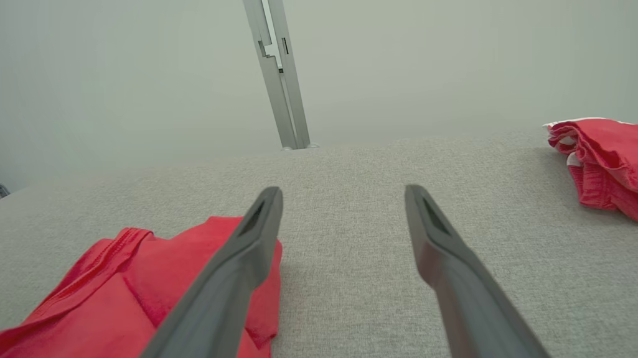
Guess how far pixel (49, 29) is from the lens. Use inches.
approximately 28.8 in

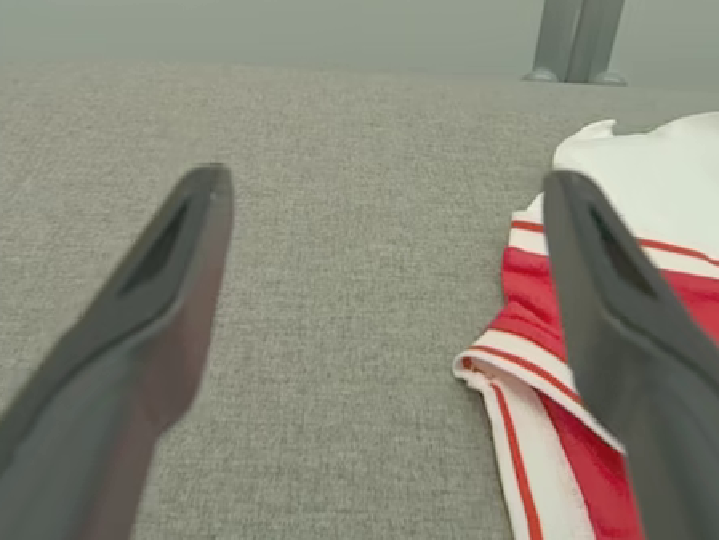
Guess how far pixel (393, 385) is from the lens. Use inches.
approximately 10.3 in

